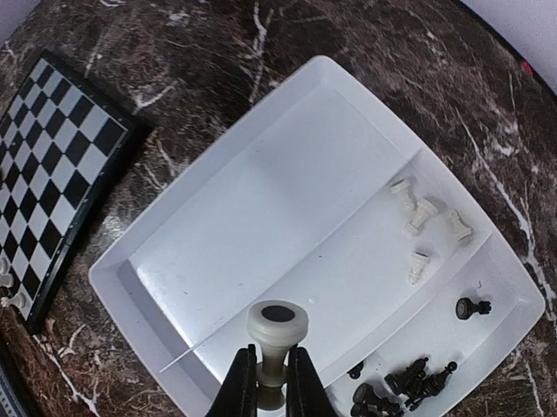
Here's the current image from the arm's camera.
1. Tell me the distance from the viewpoint to point (446, 197).
19.7 centimetres.
2. Is point (493, 201) nearer to the camera than point (199, 23), or the other way round?
Point (493, 201).
3. Which one is less deep in the scene, point (76, 289) or point (422, 135)?
Point (422, 135).
